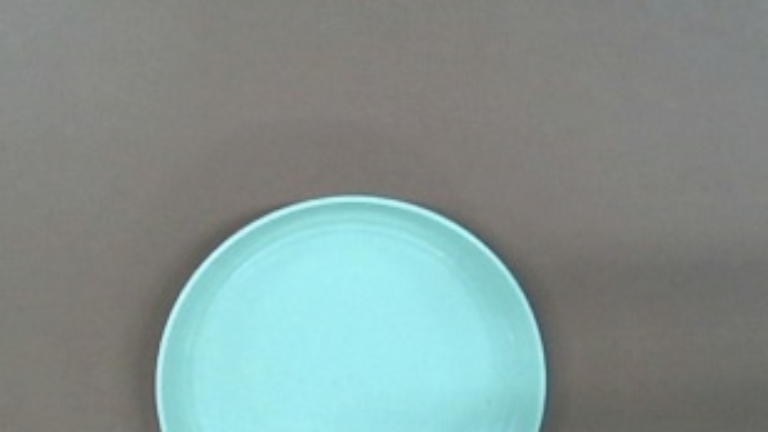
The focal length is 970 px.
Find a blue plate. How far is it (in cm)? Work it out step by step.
Pixel: (352, 358)
Edge pixels: (158, 383), (544, 383)
Apparent size = 544 - 158 = 386 px
Actual size ~ 19.7 cm
Depth = focal length * actual size / apparent size = 970 * 19.7 / 386 = 49.5 cm
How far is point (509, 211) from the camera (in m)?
0.498
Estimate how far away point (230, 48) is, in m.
0.476
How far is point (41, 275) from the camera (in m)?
0.495
